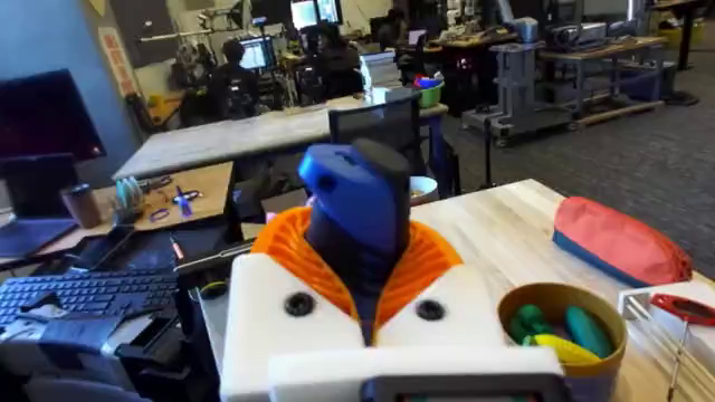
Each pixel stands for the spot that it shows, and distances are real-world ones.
The Euclidean distance from the spot at x=154, y=143 to the spot at x=257, y=189 measures 0.85 m.
In camera coordinates, the spot at x=366, y=76 has a depth of 2.51 m.
From where the picture was taken, the spot at x=257, y=189 is about 2.34 m away.
The spot at x=565, y=127 appears at a camera distance of 4.19 m.
The distance of the spot at x=38, y=347 from the spot at x=541, y=160 is about 3.66 m.
